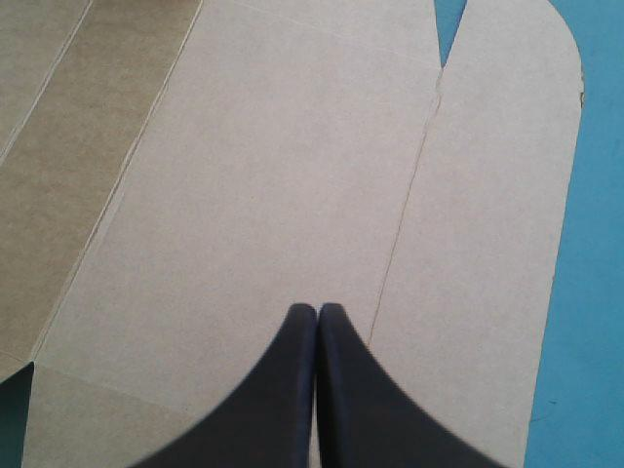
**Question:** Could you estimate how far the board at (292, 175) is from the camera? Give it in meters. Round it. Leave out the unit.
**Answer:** 0.33

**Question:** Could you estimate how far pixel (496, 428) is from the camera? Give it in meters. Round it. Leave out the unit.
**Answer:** 0.28

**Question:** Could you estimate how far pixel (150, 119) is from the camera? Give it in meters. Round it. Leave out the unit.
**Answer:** 0.35

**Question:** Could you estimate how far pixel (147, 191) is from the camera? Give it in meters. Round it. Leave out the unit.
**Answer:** 0.33

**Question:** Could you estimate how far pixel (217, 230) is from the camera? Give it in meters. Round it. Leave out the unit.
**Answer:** 0.32

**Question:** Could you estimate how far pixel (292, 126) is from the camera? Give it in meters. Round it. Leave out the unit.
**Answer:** 0.34

